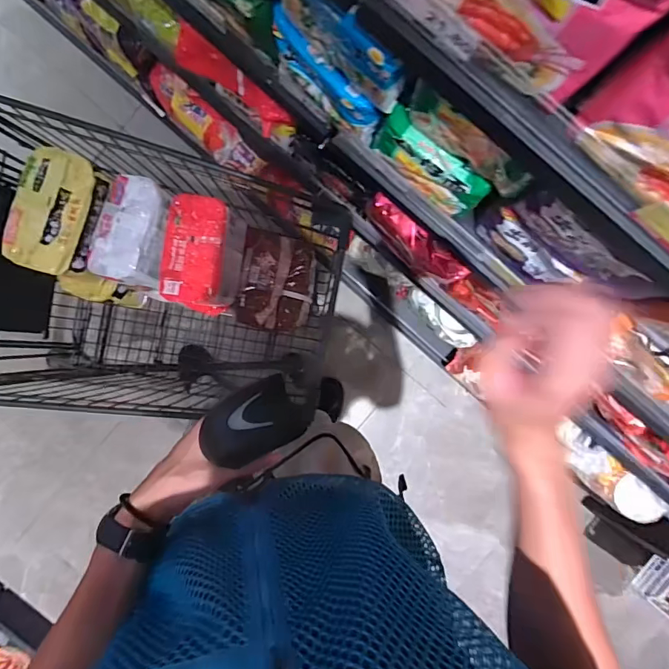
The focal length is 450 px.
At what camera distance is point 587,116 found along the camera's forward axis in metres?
0.39

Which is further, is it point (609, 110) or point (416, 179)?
point (416, 179)

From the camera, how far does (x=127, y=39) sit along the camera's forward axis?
997 mm

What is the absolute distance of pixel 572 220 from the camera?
1.631ft

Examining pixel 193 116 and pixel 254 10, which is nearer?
pixel 254 10

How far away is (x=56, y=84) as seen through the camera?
1.39 metres

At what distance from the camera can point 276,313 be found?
33.21 inches

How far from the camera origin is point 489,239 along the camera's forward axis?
69.3cm

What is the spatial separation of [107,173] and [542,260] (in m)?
0.71

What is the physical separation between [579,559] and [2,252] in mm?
899

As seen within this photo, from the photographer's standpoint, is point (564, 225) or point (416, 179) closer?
point (564, 225)

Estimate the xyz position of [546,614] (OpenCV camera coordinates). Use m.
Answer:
(0.177, 0.239, 0.402)

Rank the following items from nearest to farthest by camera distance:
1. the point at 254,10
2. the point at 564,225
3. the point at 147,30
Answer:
1. the point at 564,225
2. the point at 254,10
3. the point at 147,30

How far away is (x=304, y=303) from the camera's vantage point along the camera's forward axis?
35.26 inches

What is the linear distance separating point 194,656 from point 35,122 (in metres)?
0.72

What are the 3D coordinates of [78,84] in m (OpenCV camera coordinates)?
(-0.836, -0.809, 1.406)

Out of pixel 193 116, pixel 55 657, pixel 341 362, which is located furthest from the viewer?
pixel 341 362

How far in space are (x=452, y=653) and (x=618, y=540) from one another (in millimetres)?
1443

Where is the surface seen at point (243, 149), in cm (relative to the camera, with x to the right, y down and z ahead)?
(-22.1, -43.5, 106.1)

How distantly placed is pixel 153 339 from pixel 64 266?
0.30 metres

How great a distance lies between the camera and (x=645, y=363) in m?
0.68

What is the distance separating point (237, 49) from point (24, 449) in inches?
54.85

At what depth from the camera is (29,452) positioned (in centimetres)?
139.8
